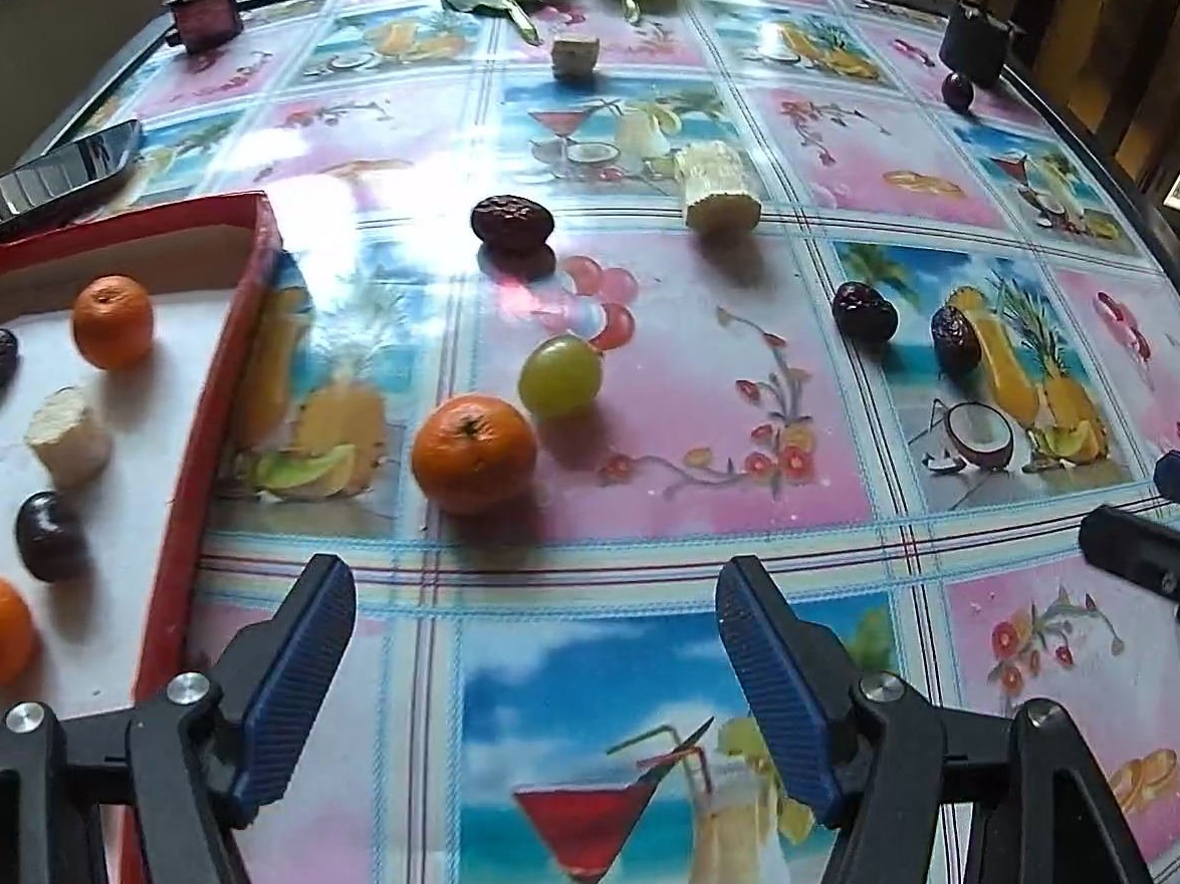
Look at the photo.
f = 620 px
Prompt: Should the phone at [70, 177] go down or up in the frame in order to reach the small bottle at [204, 9]?
Response: Up

Prompt: Horizontally in the image, is the dark round plum at [863, 313] on the left or the right of the small bottle at [204, 9]?
Response: Right

Prompt: Which way does the phone at [70, 177] have to go in the picture to reach the green grape at [561, 376]? Up or down?
Response: Down

Prompt: With the green grape at [561, 376] as the goal, is the required motion of the dark round plum at [863, 313] to the left or to the right in the image?
Response: Left

Prompt: In this wrist-camera image, is the phone at [70, 177] farther from the camera than the dark round plum at [863, 313] or closer to it?
Response: Farther

Prompt: Toward which side of the frame must the phone at [70, 177] be moved to get to the dark round plum at [863, 313]? Say left or right.
Response: Right

Prompt: quick one: in the image, would the phone at [70, 177] go down or up to get to the dark round plum at [863, 313]?
Response: Down

